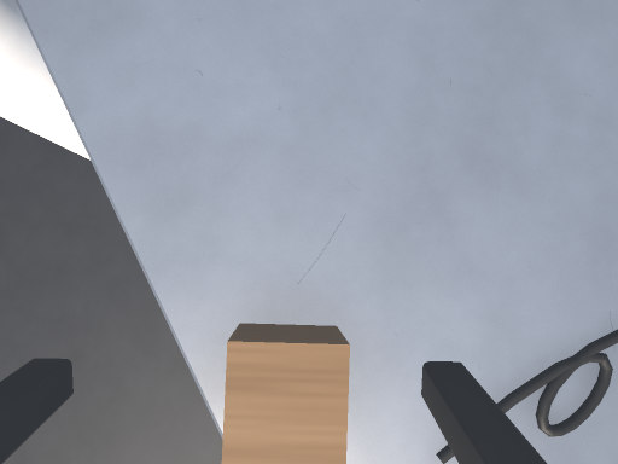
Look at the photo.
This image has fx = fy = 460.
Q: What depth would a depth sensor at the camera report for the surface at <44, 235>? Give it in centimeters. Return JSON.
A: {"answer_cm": 101}
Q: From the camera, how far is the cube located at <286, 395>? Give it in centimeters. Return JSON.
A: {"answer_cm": 19}
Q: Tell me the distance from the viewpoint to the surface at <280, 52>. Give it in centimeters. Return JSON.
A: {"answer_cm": 25}
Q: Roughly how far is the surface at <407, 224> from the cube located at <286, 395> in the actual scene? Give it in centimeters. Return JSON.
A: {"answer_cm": 11}
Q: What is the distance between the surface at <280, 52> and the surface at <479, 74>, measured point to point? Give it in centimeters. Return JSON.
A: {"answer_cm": 11}
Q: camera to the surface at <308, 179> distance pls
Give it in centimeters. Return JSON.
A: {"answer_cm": 25}
